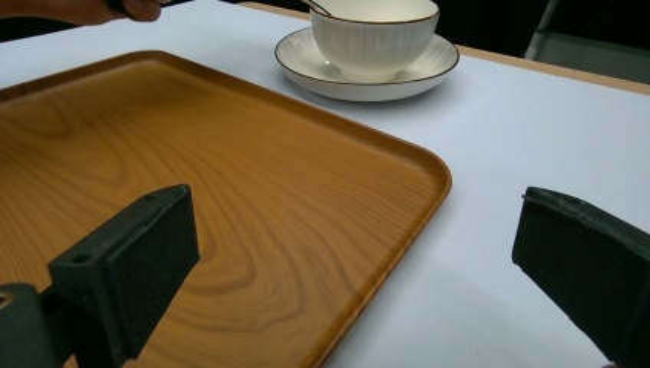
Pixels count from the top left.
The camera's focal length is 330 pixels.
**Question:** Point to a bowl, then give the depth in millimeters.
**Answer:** (374, 39), 330 mm

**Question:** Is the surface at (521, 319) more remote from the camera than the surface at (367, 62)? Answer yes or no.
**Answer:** No.

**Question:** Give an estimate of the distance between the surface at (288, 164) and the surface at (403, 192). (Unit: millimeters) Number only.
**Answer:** 98

